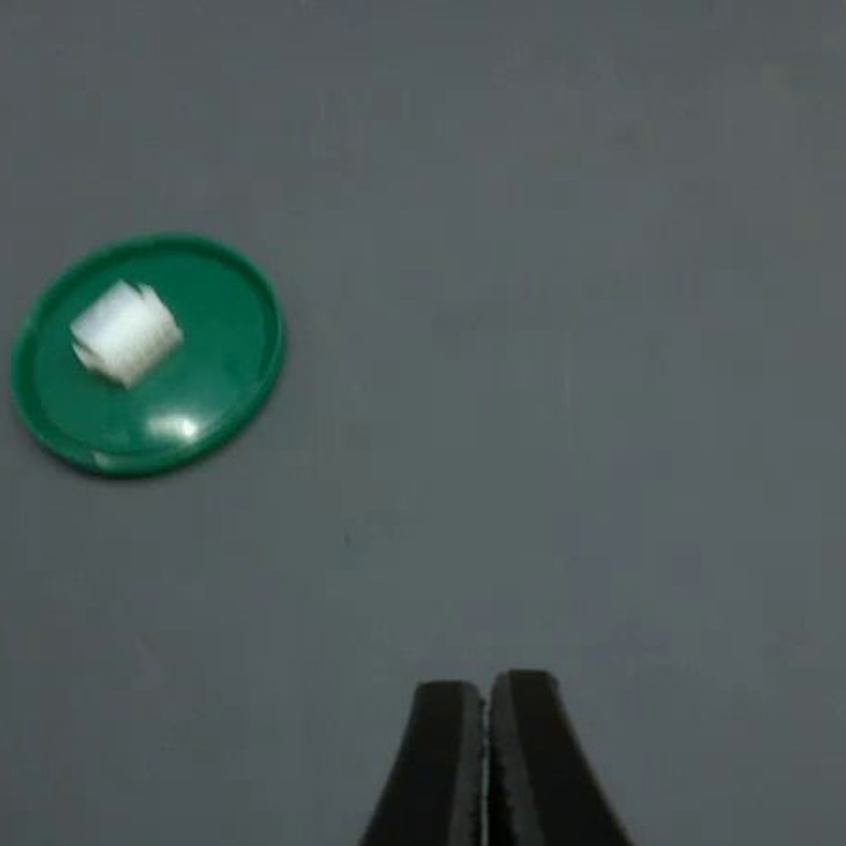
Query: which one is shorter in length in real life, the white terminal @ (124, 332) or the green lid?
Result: white terminal
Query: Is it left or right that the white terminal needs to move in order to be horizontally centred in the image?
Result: right
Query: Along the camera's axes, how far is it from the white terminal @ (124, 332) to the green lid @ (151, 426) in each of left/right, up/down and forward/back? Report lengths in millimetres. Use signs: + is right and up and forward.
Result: [+8, -29, +0]
